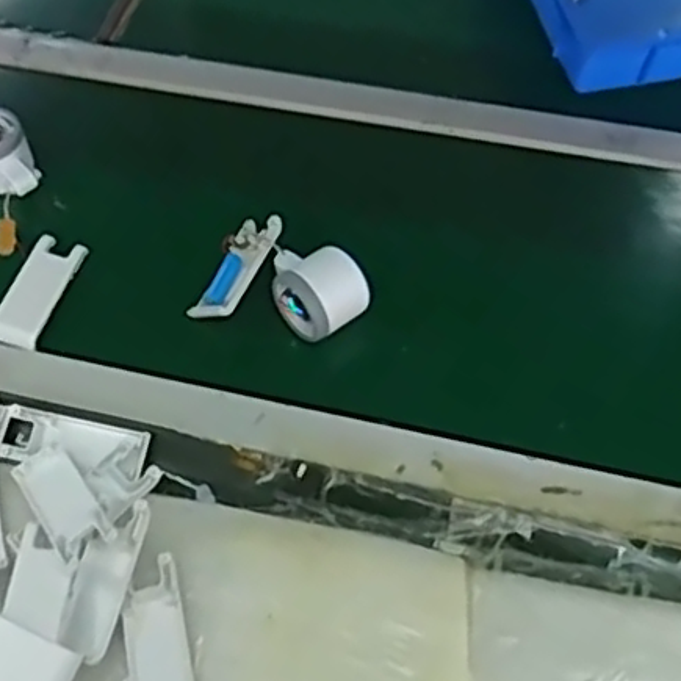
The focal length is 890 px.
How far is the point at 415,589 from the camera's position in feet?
1.899

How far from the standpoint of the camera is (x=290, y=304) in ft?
2.213

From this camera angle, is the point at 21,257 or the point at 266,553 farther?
the point at 21,257

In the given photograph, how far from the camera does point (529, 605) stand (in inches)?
22.74

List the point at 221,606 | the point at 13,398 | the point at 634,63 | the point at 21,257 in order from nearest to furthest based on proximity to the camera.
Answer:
the point at 221,606 < the point at 13,398 < the point at 21,257 < the point at 634,63

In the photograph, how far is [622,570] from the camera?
596 millimetres

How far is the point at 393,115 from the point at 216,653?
19.72 inches

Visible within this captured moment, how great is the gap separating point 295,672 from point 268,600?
47 millimetres

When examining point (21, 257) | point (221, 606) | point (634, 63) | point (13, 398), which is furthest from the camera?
point (634, 63)

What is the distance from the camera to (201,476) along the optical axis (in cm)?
61.5

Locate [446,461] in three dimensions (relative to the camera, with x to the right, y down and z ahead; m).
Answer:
(0.075, 0.085, 0.634)

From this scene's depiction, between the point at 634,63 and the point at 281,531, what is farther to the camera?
the point at 634,63

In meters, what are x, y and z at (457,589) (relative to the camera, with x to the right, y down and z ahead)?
(0.076, 0.161, 0.581)

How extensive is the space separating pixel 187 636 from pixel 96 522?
0.093 metres

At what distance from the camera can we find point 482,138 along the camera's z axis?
2.632ft

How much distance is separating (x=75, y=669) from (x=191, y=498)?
13.5 centimetres

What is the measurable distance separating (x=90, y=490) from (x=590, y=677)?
340mm

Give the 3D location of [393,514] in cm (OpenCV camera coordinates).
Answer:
(3.6, 11.9, 61.0)

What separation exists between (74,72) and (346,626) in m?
0.582

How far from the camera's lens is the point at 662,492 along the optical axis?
62.5 cm

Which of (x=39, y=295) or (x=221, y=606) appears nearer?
(x=221, y=606)

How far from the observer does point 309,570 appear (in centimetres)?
57.8

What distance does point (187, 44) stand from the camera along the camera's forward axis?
88.1 centimetres
